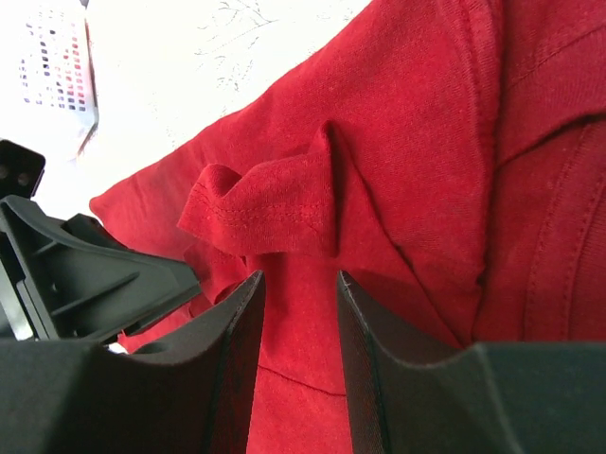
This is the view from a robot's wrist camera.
nearer to lens (the surface at x=299, y=188 / the surface at x=473, y=77):
the surface at x=473, y=77
the surface at x=158, y=44 depth estimate:
13.1 inches
3D dist the surface at x=247, y=96 to the surface at x=518, y=61:
6.2 inches
the surface at x=528, y=167 distance from viewpoint:
4.0 inches
how much farther the surface at x=247, y=96 is than the surface at x=518, y=61:
4.8 inches
real distance the surface at x=402, y=20 to the surface at x=473, y=77:
1.4 inches
